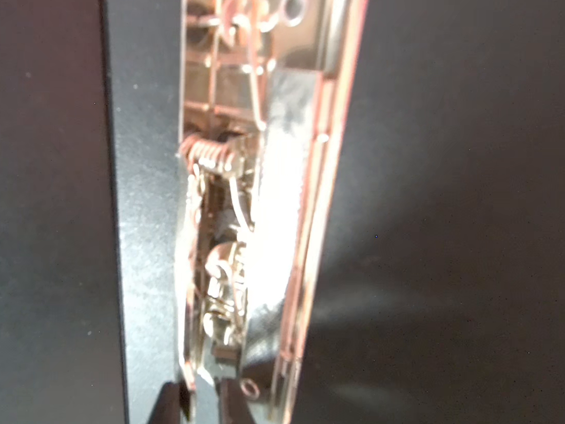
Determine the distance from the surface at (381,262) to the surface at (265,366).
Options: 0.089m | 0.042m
0.042m
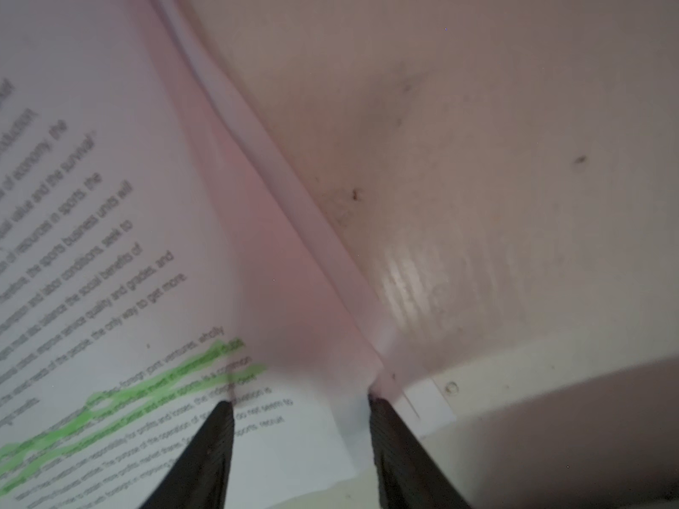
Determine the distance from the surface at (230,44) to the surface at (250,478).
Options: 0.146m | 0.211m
0.146m
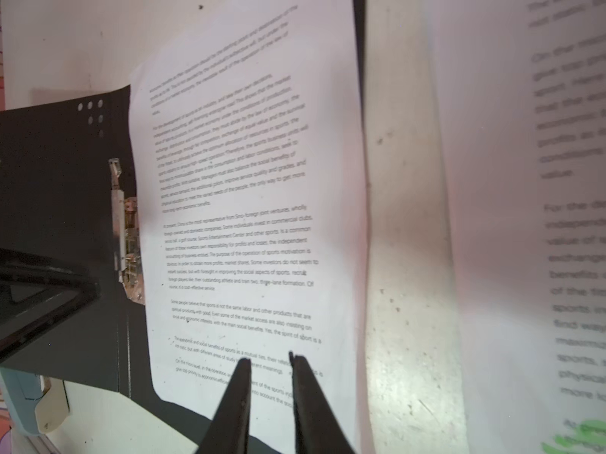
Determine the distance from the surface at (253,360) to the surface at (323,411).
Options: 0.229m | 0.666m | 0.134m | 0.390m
0.134m
